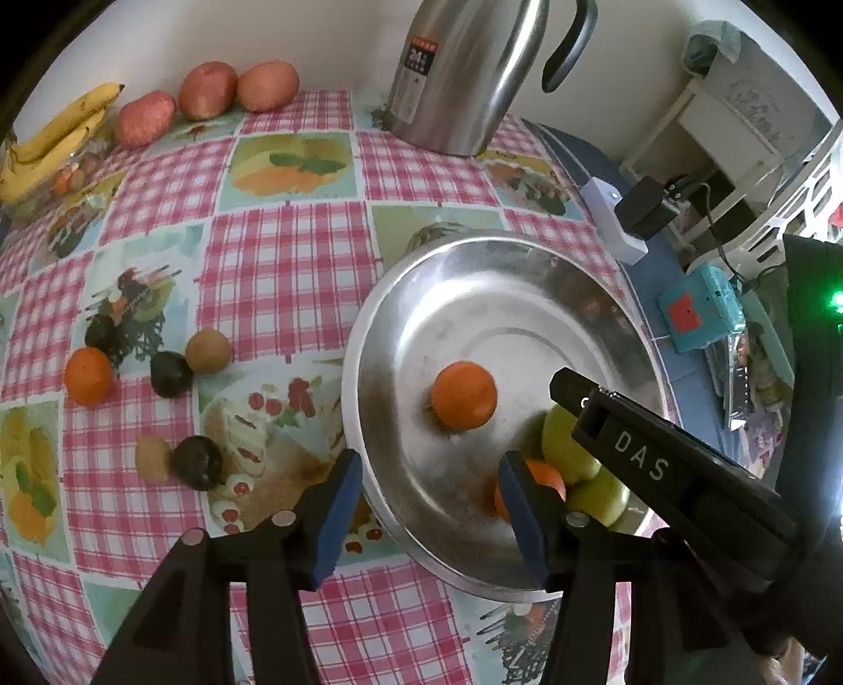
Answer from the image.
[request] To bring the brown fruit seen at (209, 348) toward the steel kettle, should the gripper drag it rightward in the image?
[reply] Yes
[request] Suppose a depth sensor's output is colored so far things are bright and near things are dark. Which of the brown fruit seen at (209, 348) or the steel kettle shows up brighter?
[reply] The steel kettle
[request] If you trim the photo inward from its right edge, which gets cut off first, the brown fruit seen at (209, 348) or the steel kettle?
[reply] The steel kettle
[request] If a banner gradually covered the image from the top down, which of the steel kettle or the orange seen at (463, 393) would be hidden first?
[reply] The steel kettle
